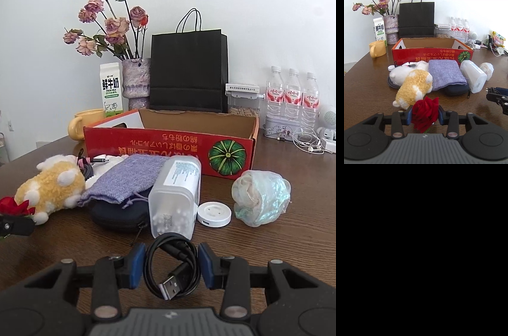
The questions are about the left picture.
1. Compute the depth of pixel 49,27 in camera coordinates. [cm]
95.1
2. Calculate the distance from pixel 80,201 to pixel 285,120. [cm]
57.5
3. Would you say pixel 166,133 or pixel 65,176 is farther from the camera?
pixel 166,133
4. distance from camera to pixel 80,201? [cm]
25.0
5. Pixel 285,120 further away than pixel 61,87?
No.
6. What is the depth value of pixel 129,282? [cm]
8.6
